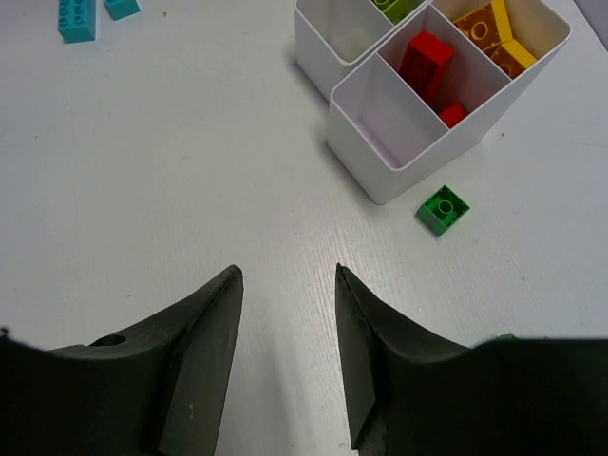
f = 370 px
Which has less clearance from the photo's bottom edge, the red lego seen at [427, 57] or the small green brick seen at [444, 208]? the small green brick
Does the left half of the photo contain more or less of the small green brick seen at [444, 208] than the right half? less
